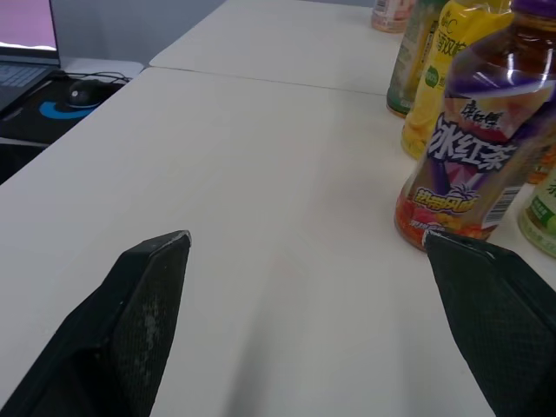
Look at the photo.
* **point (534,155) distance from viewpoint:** 0.167 m
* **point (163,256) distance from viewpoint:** 0.080 m
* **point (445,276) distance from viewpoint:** 0.091 m
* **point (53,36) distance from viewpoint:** 0.556 m
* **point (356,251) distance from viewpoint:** 0.213 m
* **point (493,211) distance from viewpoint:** 0.192 m
